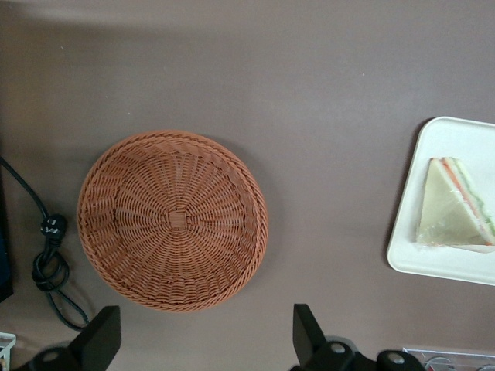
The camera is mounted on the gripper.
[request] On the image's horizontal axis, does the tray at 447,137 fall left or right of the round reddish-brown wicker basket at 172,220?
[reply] right
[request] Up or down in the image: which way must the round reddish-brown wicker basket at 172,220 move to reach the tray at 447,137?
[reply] up
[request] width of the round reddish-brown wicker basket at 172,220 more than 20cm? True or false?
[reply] True.
